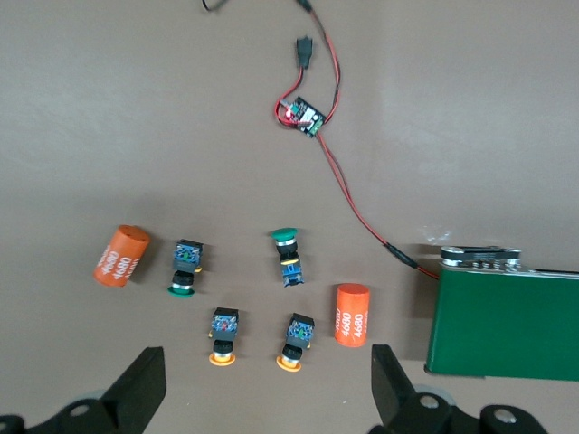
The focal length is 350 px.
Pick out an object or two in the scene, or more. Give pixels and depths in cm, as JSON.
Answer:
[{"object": "small circuit board", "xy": [304, 117], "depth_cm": 47.8}]

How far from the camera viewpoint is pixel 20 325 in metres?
0.535

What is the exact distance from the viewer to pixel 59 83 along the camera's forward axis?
476mm

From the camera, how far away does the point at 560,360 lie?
47.7 centimetres

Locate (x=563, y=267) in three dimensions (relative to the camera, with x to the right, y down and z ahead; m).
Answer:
(0.415, 0.071, 0.532)

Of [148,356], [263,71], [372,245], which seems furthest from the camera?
[372,245]

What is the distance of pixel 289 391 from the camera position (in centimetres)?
56.4

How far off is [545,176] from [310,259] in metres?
0.363

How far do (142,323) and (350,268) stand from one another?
33.1 cm

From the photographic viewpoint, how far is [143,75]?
18.73 inches

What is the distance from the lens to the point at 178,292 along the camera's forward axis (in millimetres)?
501

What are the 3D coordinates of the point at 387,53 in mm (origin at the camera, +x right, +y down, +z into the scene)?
(130, -228, 475)

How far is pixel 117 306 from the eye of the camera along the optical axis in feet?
1.755

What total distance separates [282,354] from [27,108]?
504mm

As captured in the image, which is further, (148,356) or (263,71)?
(263,71)

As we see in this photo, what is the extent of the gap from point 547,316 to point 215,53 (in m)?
0.573

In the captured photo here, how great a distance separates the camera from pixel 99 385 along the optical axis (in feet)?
1.824

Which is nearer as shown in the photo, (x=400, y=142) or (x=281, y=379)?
(x=400, y=142)
